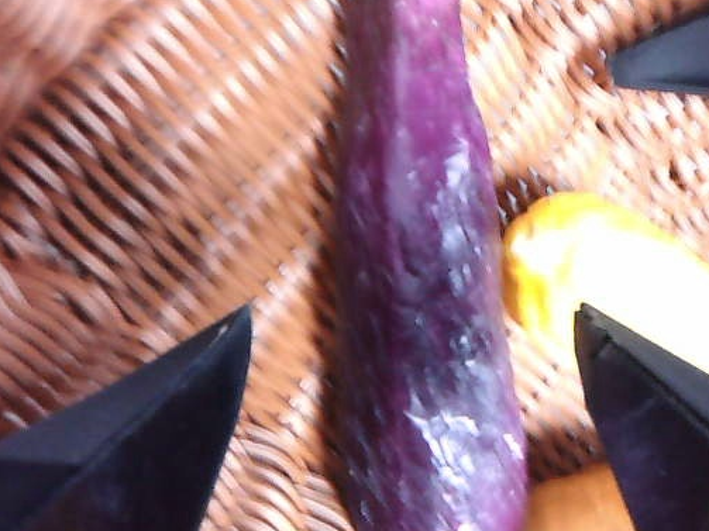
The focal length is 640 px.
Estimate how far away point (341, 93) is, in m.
0.14
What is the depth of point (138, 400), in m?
0.08
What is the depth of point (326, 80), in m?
0.14
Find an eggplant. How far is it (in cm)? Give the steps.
Position in the image: (424, 280)
Edge pixels: (336, 211), (496, 206)
Size in the image = √((496 - 336)² + (211 - 206)²) = 160 px
True size ≈ 3.1 cm
Distance from the camera = focal length × true size / size in the image = 640 × 3.1 / 160 = 12.4 cm
